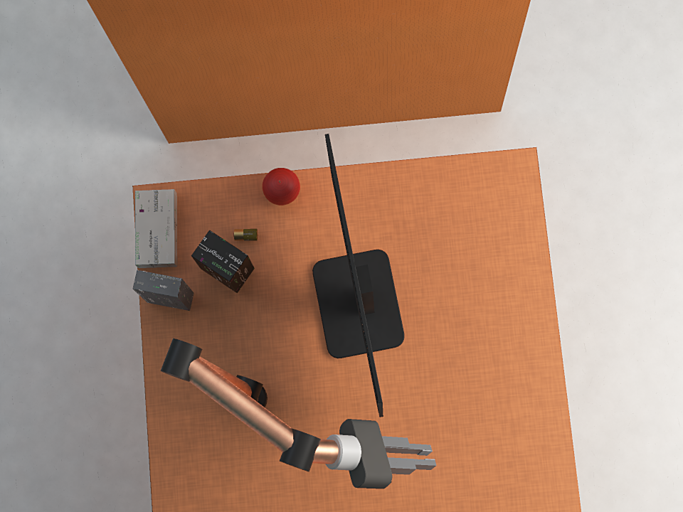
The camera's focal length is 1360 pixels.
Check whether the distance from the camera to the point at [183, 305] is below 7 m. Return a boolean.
True
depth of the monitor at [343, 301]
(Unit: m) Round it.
2.9 m
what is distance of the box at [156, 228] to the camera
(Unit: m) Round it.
3.0 m
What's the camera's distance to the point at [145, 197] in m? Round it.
3.0 m
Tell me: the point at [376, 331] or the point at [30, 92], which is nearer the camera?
The point at [376, 331]
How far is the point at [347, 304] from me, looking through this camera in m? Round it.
2.9 m
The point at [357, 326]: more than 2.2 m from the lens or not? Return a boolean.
True
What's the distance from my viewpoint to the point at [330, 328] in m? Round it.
2.9 m
